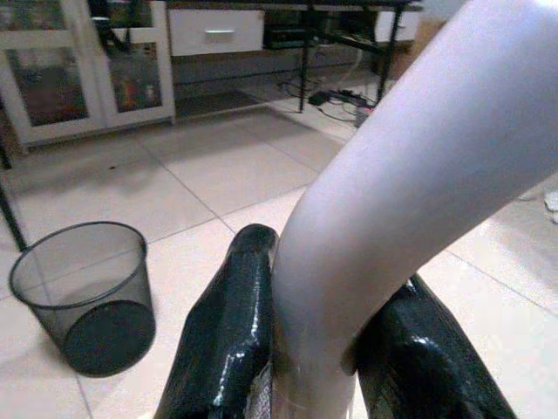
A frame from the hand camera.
Work out how far pixel (511, 288) is from the camera's viewpoint. Answer in m. Leave out the unit.
Answer: 0.962
Tell which is farther away: pixel (308, 347) or pixel (144, 313).
Answer: pixel (144, 313)
I wonder if pixel (46, 272) is further away from the camera than pixel (324, 337). True or false?
Answer: true
How far apart, point to point, are pixel (308, 347) and pixel (144, 313)? Answer in m. Leave out the unit.
Answer: 0.738
How much distance separates the camera from pixel (304, 399)? Answer in m. Leave out the unit.
Answer: 0.076
I'd like the distance from the camera to pixel (39, 282). Answer in m. Leave out the unit.
Answer: 0.703
